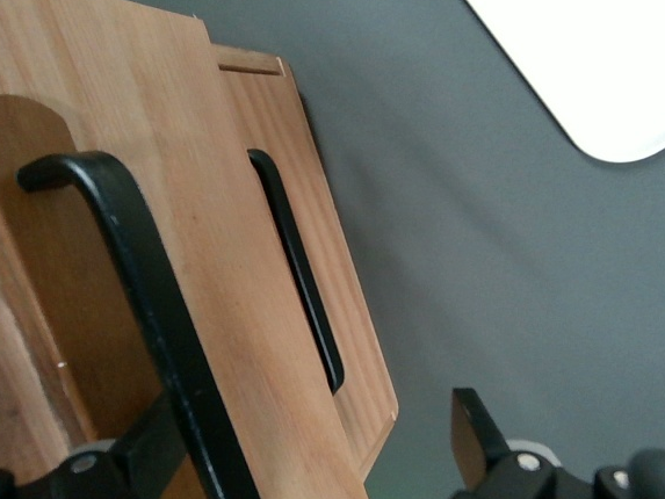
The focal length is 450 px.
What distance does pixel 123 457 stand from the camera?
0.108 m

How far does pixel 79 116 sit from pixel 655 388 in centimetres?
40.7

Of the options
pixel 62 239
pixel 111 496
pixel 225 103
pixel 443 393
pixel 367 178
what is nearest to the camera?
pixel 111 496

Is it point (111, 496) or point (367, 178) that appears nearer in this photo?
point (111, 496)

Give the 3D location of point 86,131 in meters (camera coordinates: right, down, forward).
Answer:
(-0.083, -0.040, 0.151)

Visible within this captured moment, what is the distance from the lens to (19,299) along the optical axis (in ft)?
0.418

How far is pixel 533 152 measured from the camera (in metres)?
0.324

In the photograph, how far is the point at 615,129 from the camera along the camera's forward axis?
0.295 metres

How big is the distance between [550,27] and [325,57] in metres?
0.172

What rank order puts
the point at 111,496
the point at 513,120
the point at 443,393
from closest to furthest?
the point at 111,496 → the point at 513,120 → the point at 443,393

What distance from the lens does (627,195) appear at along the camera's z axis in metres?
0.306

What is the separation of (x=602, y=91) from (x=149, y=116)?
28.4cm

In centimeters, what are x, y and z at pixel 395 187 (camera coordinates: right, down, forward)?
(5.3, -5.3, 37.9)

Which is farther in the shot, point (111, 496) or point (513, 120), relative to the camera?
point (513, 120)

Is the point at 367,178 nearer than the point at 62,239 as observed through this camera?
No

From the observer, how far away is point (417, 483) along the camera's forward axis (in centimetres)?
46.1

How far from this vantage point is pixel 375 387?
402 mm

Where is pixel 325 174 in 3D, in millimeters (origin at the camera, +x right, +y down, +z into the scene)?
(-6, -68, 404)

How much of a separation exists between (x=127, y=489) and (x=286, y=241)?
198 millimetres

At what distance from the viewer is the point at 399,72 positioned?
1.146 ft

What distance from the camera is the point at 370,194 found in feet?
1.282

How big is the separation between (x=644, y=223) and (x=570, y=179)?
0.058 meters
